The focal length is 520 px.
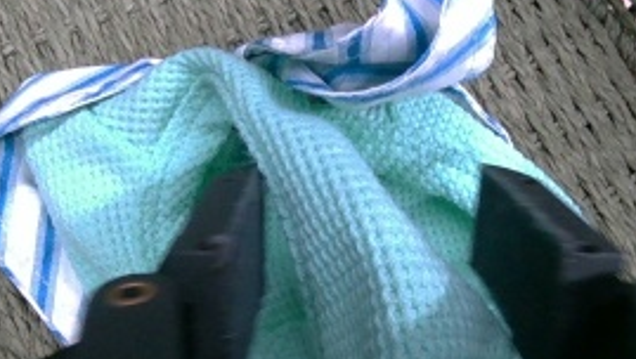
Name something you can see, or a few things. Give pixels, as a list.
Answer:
- mint-green waffle-weave cloth (358, 232)

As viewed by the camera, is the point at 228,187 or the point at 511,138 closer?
the point at 228,187

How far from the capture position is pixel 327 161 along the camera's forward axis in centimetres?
9.7

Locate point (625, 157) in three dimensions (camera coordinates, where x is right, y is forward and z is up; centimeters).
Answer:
(10.0, 16.4, 0.7)

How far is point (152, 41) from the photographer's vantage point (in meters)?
0.168

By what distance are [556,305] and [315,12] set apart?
0.129m

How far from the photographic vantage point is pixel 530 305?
0.080m

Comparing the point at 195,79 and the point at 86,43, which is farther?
the point at 86,43

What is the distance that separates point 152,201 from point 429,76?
75mm

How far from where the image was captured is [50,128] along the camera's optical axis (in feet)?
0.463

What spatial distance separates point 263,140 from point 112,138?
0.057 meters

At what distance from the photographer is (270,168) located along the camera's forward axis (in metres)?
0.102

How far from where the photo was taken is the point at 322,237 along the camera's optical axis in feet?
0.306

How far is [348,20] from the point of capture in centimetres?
17.1

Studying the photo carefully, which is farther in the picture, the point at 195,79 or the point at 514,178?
the point at 195,79

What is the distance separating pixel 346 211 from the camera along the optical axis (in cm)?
9.1

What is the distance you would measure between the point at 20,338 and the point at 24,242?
0.027 m

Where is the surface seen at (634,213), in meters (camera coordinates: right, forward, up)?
(0.100, 0.160, -0.011)
